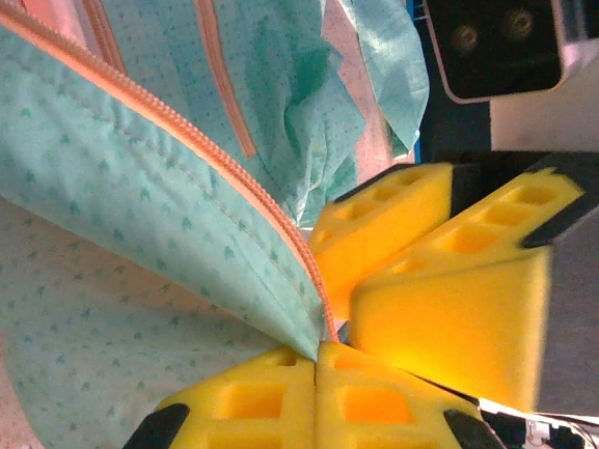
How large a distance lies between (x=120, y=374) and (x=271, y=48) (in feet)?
0.772

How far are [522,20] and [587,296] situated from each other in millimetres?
80

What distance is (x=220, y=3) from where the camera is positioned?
0.237 meters

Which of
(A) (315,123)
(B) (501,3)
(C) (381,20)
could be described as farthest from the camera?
(C) (381,20)

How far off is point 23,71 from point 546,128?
0.455ft

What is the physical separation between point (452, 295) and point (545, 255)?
19 mm

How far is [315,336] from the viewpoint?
3.40 inches

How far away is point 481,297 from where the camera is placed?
0.253 feet

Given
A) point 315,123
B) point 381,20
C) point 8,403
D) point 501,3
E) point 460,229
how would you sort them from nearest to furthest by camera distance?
point 460,229 → point 501,3 → point 8,403 → point 315,123 → point 381,20

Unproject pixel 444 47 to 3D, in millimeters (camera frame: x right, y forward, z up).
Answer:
(50, 136, 61)

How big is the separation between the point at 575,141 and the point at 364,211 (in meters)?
0.068

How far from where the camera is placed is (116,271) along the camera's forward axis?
0.095 metres

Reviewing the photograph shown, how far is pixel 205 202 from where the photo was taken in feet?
0.256

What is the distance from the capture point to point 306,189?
253 mm

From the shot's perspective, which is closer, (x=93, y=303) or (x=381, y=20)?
(x=93, y=303)

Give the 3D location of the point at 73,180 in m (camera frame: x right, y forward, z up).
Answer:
(-0.043, 0.077, 0.008)

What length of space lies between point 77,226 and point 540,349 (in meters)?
0.096

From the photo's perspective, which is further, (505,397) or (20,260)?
(20,260)

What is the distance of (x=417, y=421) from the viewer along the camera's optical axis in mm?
61

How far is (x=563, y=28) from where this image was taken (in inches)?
4.20

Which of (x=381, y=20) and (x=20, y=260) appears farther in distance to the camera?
(x=381, y=20)

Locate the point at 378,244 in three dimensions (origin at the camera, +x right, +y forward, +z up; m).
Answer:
(0.022, 0.114, -0.006)

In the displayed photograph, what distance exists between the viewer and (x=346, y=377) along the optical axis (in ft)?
0.241
